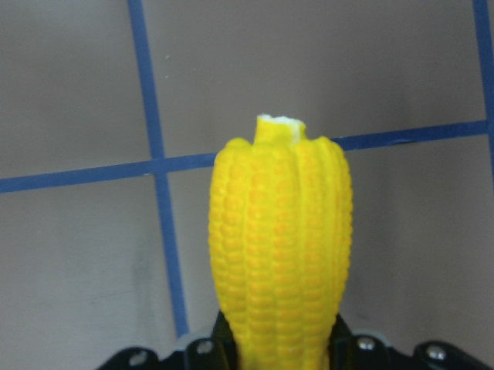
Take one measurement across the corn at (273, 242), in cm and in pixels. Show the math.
True size: about 4.9 cm
Edges: (209, 242), (350, 242)
Apparent size = 350 - 209 = 141 px
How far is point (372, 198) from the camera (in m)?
0.248
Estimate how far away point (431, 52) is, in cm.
24.3
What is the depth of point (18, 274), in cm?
25.4
